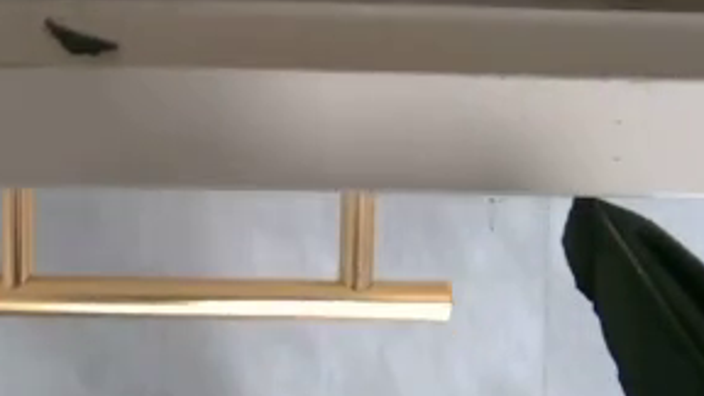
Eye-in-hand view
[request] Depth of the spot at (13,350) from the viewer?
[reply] 23.9 in
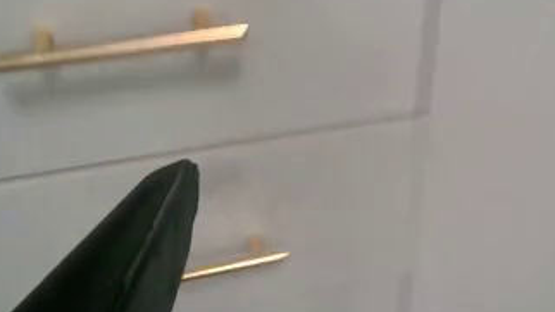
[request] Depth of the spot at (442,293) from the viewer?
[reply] 23.4 in
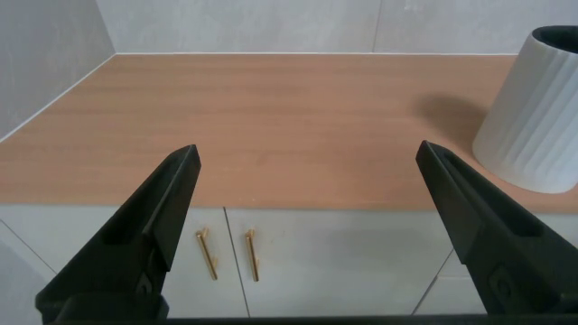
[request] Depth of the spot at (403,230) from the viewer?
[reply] 18.0 in
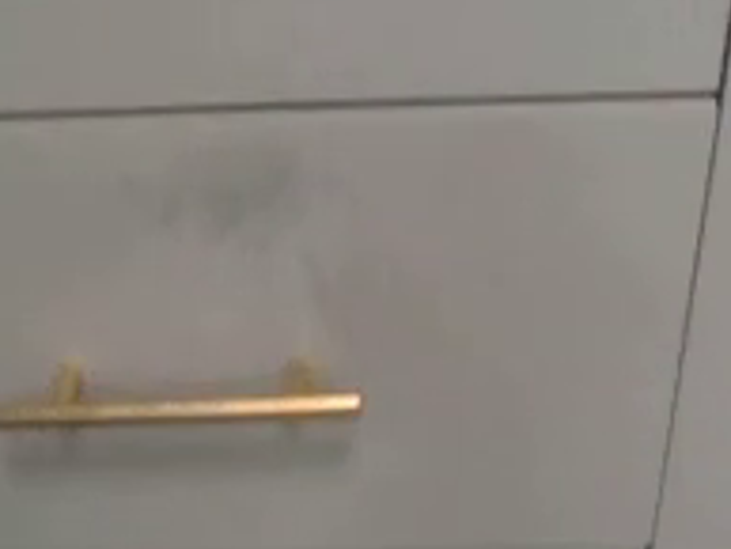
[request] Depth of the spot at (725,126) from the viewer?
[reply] 17.0 in
